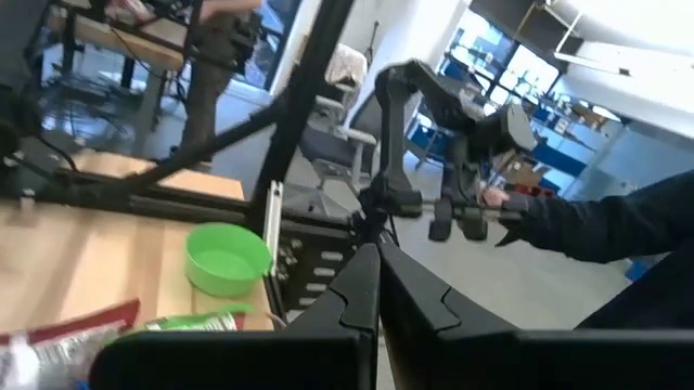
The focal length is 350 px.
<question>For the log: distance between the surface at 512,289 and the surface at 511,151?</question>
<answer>around 2.74 meters</answer>
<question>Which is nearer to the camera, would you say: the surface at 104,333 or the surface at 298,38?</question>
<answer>the surface at 104,333</answer>
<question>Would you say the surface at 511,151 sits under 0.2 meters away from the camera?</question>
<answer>nope</answer>
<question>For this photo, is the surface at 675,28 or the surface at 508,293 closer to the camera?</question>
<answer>the surface at 508,293</answer>
